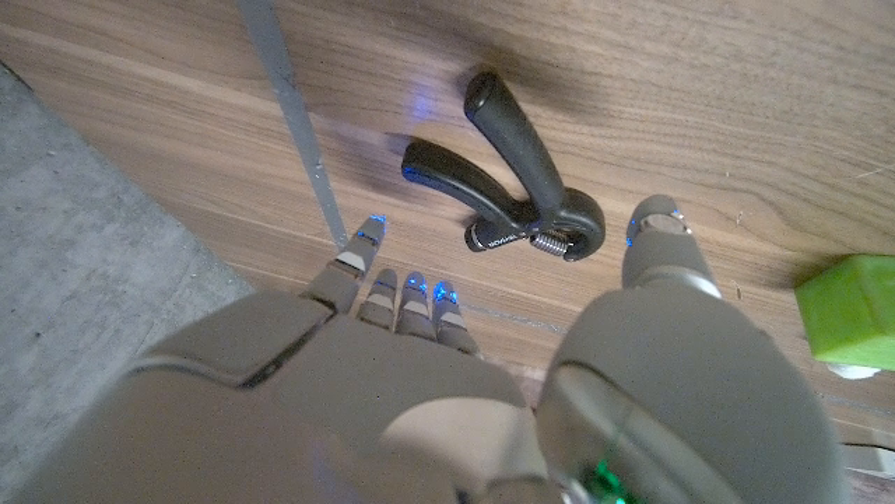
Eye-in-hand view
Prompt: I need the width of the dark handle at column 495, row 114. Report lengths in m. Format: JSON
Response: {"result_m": 0.020}

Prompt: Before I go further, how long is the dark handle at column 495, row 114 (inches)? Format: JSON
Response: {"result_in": 3.3}

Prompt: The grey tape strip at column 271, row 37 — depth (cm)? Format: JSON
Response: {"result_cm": 16.2}

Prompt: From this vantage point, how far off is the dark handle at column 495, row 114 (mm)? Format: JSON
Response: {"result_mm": 147}

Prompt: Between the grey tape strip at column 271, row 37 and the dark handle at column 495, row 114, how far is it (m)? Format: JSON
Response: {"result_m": 0.124}

